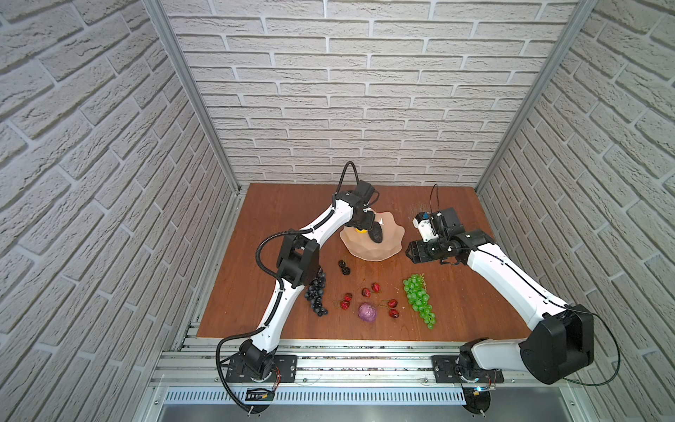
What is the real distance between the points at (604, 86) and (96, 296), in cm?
134.2
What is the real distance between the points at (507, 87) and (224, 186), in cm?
122.2
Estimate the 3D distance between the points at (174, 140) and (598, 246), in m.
1.277
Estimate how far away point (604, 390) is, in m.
0.669
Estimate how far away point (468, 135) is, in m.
1.069
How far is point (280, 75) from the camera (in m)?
0.883
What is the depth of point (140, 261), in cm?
67.8
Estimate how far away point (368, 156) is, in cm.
115.5
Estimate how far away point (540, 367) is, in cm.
44.4
